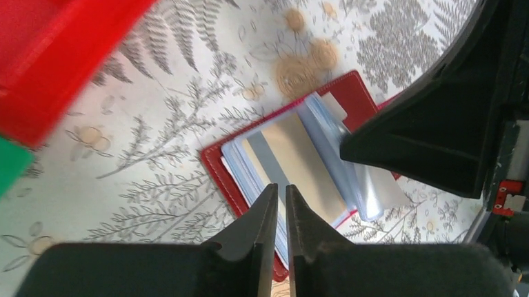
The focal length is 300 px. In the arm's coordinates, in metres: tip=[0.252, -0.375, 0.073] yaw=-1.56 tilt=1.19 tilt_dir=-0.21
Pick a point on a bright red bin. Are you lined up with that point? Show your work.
Bright red bin: pixel (62, 23)
Where the gripper would land if lowered vertically: (237, 199)
Error right in the picture: about -0.103 m
Error up in the picture: about 0.067 m
Picture right, in the arm's axes = (cos(yaw), sin(yaw)) = (cos(-1.56), sin(-1.56)) = (0.011, -1.000)
Picture up, in the arm's axes = (-sin(yaw), cos(yaw)) = (1.000, 0.011)
Move = error right * picture right + error up * picture up = -0.103 * (0.011, -1.000) + 0.067 * (1.000, 0.011) = (0.066, 0.104) m
Target = tip + move = (0.252, -0.375) + (0.066, 0.104) = (0.318, -0.271) m
Distance to move = sqrt(0.066^2 + 0.104^2) = 0.123 m
Lined up (within 0.02 m)? 0.123 >= 0.02, so no
